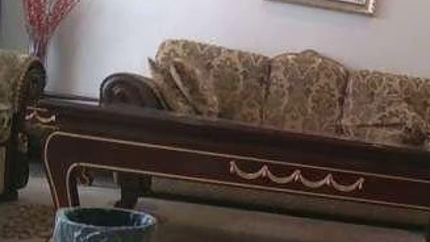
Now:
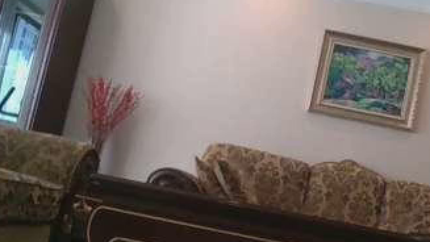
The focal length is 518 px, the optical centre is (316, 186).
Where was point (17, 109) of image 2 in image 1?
out of view
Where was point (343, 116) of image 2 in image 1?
[301, 2]
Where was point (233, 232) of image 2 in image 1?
[195, 149]
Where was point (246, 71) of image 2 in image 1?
out of view
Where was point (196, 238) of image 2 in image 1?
[158, 158]
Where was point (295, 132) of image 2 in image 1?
[251, 22]
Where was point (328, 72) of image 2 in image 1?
out of view
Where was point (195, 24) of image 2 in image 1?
out of view
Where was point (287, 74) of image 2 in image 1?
out of view
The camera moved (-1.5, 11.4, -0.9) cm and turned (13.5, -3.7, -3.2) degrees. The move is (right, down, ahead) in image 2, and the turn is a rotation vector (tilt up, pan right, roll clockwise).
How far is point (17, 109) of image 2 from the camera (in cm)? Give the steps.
Same point in image 1: out of view, so can't triangulate
Depth by eye ≈ 354.8 cm
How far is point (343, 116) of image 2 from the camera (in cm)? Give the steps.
Same point in image 1: (301, 2)
Lens distortion: small
Without the rotation = (301, 2) rotated by (-13.5, 3.7, 3.2) degrees = (341, 131)
Parallax in y = 131 − 116 = 15 px
Pixels from centre = 131 − 186 = -55 px
Depth = (focal length × move down − pixels from centre × move ahead) / parallax = (518 × 11.4 − (-55) × (-0.9)) / 15 = (5905.2 − 49.5) / 15 = 5855.7 / 15 = 390.4 cm
